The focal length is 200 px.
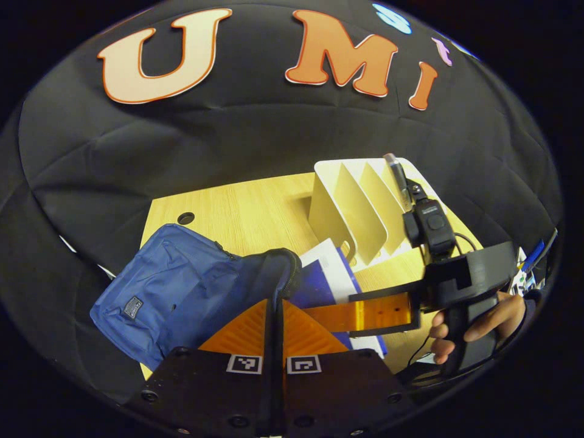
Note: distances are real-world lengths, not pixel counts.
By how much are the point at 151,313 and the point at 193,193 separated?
1.697 feet

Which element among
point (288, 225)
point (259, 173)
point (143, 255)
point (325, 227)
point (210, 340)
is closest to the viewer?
point (210, 340)

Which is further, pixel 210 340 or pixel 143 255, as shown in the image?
pixel 143 255

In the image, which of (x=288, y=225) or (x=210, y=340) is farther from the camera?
(x=288, y=225)

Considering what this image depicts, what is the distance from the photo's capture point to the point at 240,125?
462mm

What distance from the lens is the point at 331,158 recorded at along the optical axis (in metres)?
0.69

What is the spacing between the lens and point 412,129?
638mm

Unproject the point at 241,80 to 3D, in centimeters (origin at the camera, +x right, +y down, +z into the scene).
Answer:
(-10.8, -38.0, 34.1)

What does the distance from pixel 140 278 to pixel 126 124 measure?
0.44 meters

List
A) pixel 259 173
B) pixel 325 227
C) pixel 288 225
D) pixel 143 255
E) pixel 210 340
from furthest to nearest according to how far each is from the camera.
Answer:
pixel 259 173 > pixel 288 225 > pixel 325 227 > pixel 143 255 > pixel 210 340

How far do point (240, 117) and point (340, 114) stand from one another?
307 millimetres

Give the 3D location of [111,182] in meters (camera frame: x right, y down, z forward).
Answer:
(-0.562, -0.140, 0.402)

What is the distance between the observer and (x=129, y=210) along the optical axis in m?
0.52

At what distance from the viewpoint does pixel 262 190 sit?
2.181 feet

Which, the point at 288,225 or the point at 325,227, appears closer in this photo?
the point at 325,227

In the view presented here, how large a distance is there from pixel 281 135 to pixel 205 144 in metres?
0.23

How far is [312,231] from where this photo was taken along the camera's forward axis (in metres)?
0.56

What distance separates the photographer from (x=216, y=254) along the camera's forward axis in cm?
35.9

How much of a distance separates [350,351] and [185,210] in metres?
0.64

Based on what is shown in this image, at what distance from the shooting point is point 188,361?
5.2 centimetres

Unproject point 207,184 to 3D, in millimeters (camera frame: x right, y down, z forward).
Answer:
(-290, -139, 621)

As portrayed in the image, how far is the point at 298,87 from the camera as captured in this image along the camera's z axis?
403 millimetres

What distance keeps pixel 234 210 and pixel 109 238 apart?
52.9 cm
